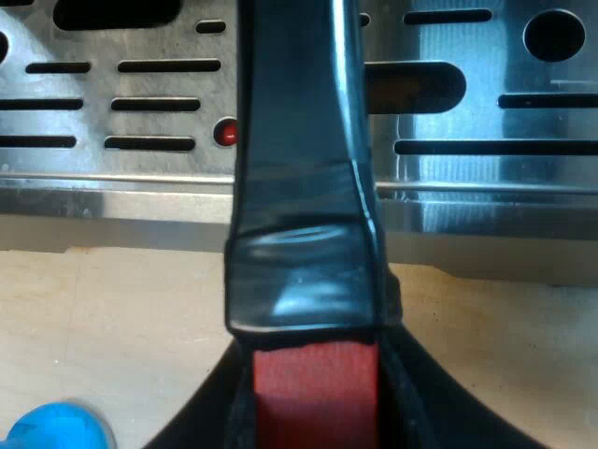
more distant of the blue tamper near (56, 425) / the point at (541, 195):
The blue tamper near (56, 425)
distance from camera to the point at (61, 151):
22.0 cm
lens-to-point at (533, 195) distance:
17.7 cm
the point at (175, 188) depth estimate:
20.8 cm
